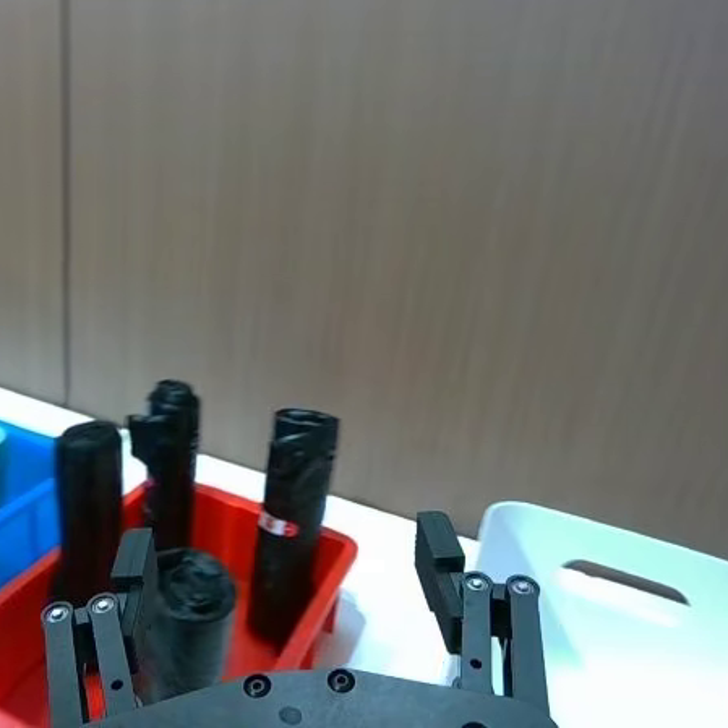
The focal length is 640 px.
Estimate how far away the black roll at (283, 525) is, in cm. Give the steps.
Real span ≈ 4.0 cm
Edge pixels: (260, 521), (318, 531)
Apparent span = √((318 − 260)² + (531 − 521)²) = 59 px
Distance from the camera = focal length × real span ÷ apparent span = 640 × 4.0 ÷ 59 = 43.4 cm
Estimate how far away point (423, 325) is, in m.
0.572
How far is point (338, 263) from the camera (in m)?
0.590
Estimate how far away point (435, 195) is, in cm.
54.0
